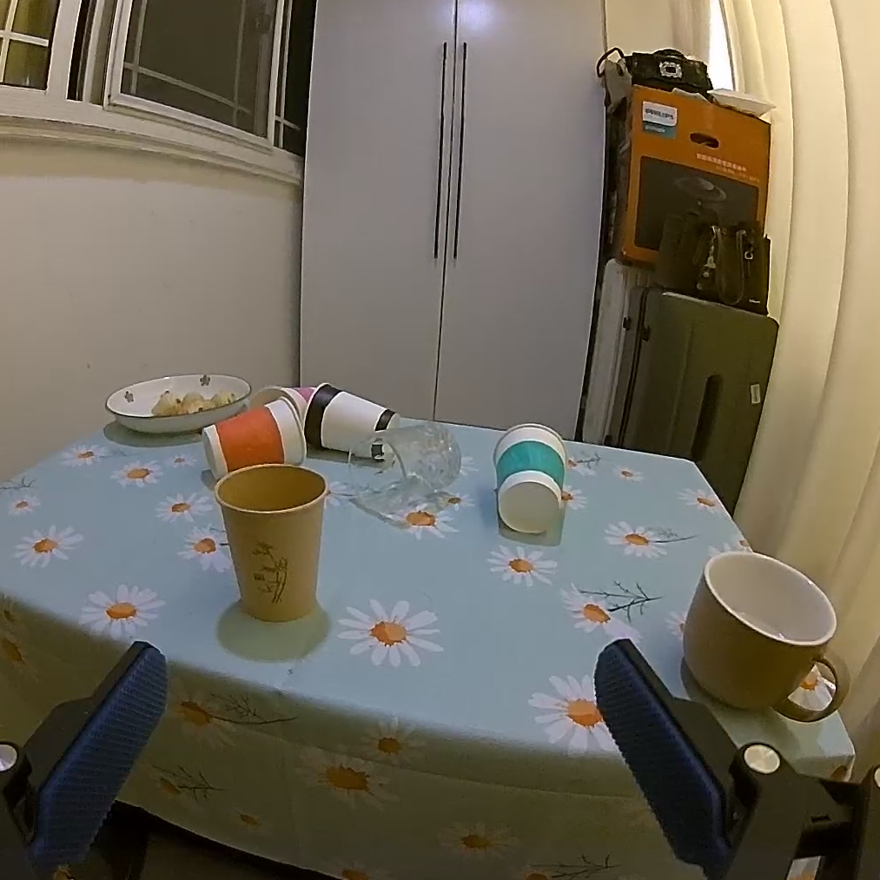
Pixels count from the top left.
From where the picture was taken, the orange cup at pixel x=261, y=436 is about 52 centimetres away.
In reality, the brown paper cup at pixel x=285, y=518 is 6 centimetres wide.
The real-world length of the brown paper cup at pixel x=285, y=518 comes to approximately 10 centimetres.
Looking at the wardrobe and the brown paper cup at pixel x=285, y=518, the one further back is the wardrobe.
